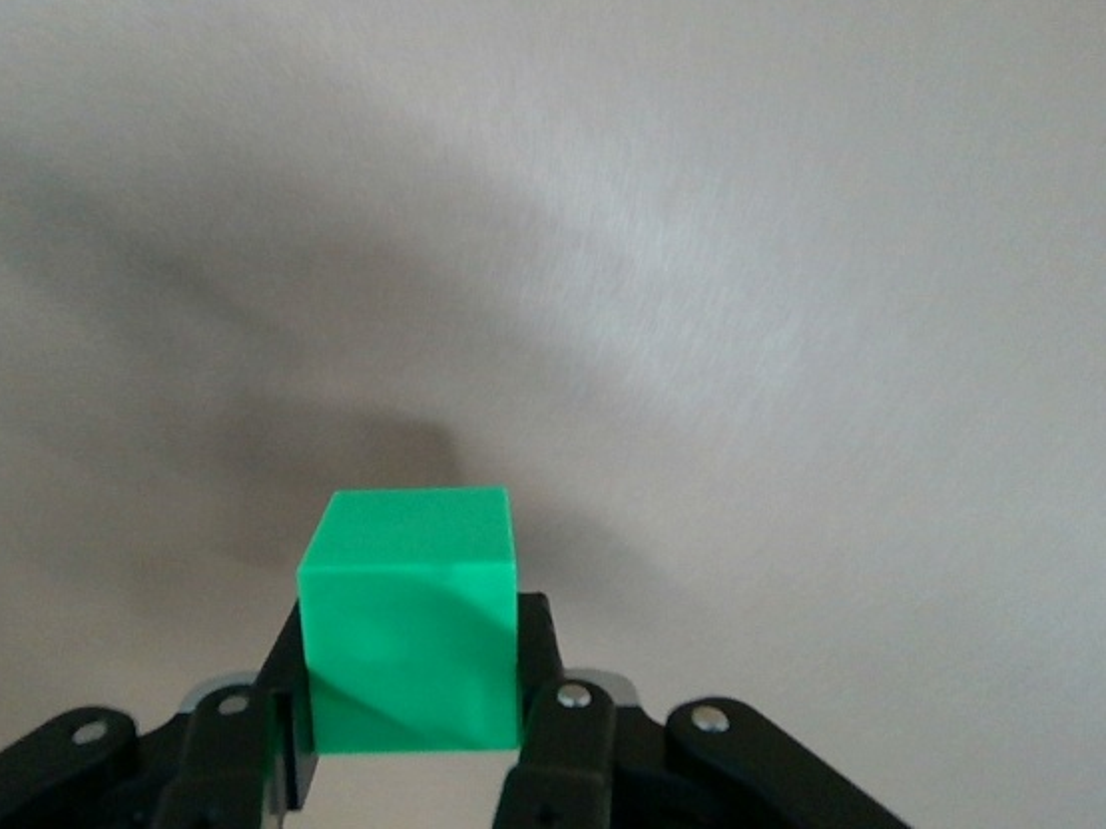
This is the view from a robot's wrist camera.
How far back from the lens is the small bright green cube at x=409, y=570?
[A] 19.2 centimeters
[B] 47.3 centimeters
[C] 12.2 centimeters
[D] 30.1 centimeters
C
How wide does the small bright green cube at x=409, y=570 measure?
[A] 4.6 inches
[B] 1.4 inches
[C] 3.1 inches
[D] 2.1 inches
B
